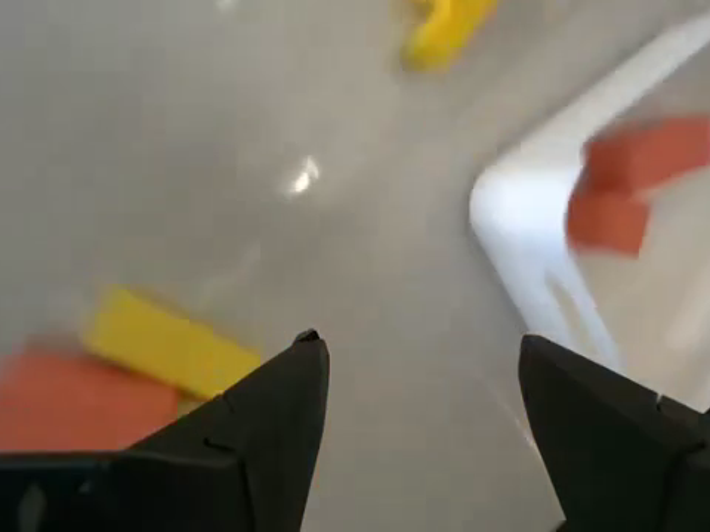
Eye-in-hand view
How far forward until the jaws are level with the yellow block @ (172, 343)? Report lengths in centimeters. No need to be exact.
7 centimeters forward.

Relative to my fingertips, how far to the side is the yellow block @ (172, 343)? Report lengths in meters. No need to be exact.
0.09 meters to the left, approximately.

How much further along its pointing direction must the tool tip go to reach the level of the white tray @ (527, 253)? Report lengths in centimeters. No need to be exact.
10 centimeters or so.

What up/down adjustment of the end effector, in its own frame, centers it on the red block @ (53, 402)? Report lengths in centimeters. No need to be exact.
Move the gripper 4 centimeters down.

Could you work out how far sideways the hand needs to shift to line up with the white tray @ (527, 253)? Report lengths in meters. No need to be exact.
From here, 0.05 meters to the right.

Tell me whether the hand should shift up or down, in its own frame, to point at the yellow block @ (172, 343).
Move down.

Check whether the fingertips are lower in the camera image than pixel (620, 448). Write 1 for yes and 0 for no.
0.

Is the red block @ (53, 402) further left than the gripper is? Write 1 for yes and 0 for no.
1

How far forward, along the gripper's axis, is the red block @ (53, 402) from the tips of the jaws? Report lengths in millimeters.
Something like 42 millimeters.

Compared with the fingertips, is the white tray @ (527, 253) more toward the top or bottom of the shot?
The white tray @ (527, 253) is nearer the top of the shot than the fingertips.

